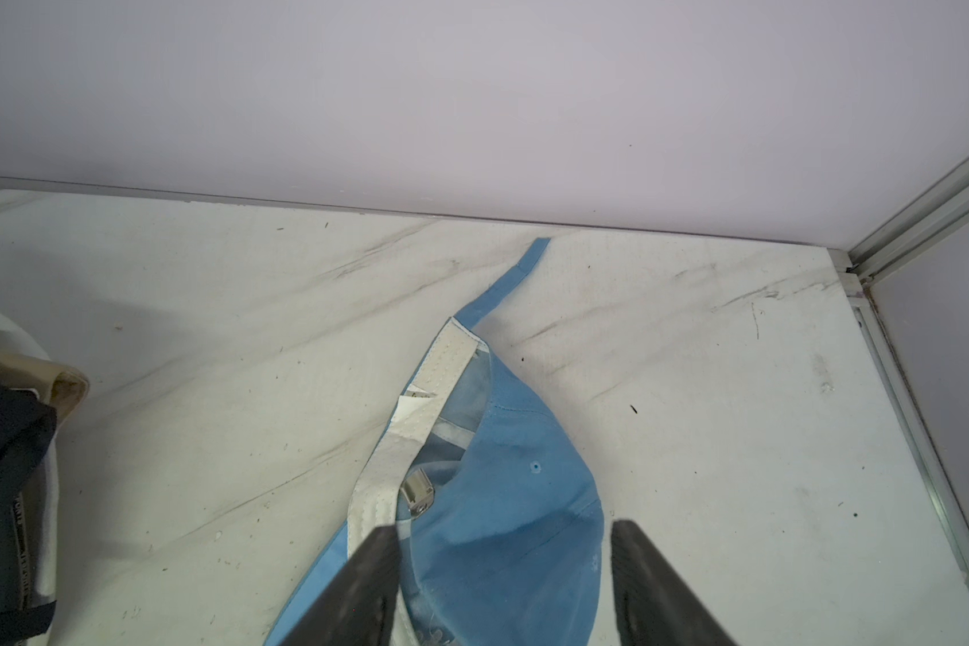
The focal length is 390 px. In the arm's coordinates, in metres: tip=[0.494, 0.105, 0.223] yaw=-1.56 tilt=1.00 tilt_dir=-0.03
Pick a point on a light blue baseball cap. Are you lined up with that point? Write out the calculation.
Light blue baseball cap: pixel (513, 524)
Where the gripper would land, going straight down: (487, 560)
Error right in the picture ≈ 0.014 m
Error up in the picture ≈ 0.017 m
Picture right, in the arm's axes = (cos(yaw), sin(yaw)) = (cos(-1.56), sin(-1.56)) = (0.011, -1.000)
Picture up, in the arm's axes = (-sin(yaw), cos(yaw)) = (1.000, 0.011)
Move = error right × picture right + error up × picture up = 0.014 × (0.011, -1.000) + 0.017 × (1.000, 0.011) = (0.017, -0.014) m
Target = tip + move = (0.494, 0.105) + (0.017, -0.014) = (0.511, 0.091) m
Length of the move = √(0.017² + (-0.014)²) = 0.022 m
Lined up (within 0.02 m)? 0.022 ≥ 0.02, so no
